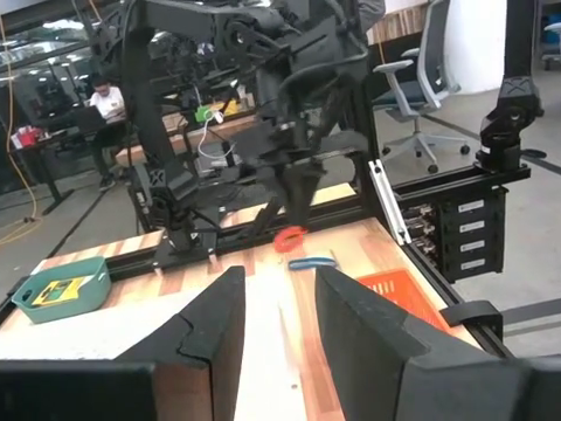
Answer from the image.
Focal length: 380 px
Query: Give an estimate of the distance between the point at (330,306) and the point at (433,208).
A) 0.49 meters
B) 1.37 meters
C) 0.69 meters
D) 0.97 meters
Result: C
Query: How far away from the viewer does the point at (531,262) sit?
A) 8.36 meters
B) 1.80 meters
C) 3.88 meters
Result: B
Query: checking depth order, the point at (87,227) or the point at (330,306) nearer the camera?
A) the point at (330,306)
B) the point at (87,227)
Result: A
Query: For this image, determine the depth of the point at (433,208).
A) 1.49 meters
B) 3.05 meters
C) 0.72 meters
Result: C
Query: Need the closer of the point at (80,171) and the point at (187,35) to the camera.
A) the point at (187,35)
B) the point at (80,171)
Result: A
